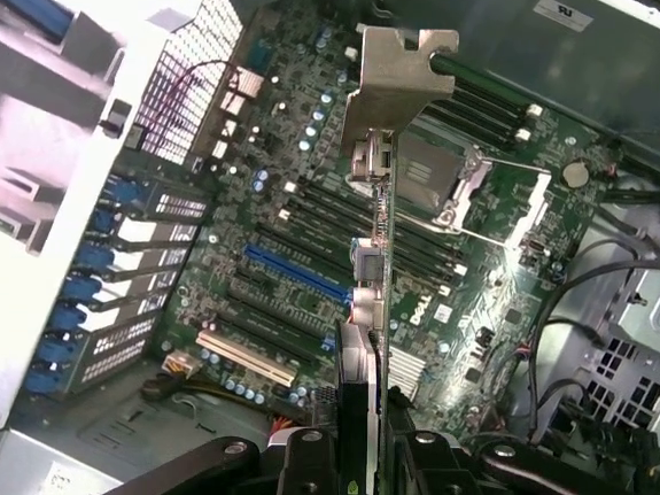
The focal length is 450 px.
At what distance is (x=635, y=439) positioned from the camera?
27.8cm

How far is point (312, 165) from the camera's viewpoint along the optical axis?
1.222 ft

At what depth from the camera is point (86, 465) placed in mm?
239

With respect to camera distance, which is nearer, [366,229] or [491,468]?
[491,468]

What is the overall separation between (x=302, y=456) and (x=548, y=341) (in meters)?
0.342

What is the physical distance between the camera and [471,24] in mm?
307

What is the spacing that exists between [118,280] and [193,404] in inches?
4.64

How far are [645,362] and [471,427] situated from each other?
0.458 ft

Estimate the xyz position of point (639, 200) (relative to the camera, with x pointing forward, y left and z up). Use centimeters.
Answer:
(36.6, -25.6, 3.9)

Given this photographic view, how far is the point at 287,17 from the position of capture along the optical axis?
1.220 feet

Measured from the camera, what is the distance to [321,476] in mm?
86

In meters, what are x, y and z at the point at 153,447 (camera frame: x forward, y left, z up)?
(0.279, 0.111, -0.125)

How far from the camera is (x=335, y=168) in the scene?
0.372 metres

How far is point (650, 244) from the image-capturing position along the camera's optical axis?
36.6 centimetres

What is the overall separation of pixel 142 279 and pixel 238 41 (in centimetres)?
18.7

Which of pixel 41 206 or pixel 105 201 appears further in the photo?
pixel 41 206
